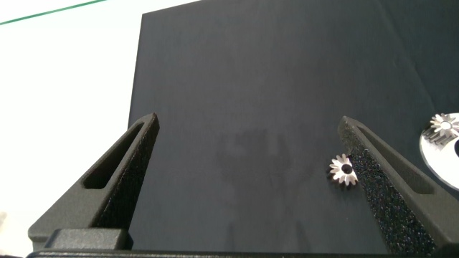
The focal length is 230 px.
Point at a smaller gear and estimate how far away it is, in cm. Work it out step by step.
Position in the image: (442, 132)
Edges: (435, 143), (451, 117)
Span in pixels = √((451 - 435)² + (143 - 117)²) = 31 px
True span ≈ 4.6 cm
Depth = focal length · true span / span in pixels = 230 · 4.6 / 31 = 34.1 cm
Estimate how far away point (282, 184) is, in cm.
39.5
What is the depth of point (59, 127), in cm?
53.9
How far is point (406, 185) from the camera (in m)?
0.080
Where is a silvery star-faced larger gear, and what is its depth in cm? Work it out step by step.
Position in the image: (345, 175)
Edges: (336, 157), (347, 185)
Span in pixels = √((347 - 336)² + (185 - 157)²) = 30 px
True span ≈ 4.5 cm
Depth = focal length · true span / span in pixels = 230 · 4.5 / 30 = 34.5 cm
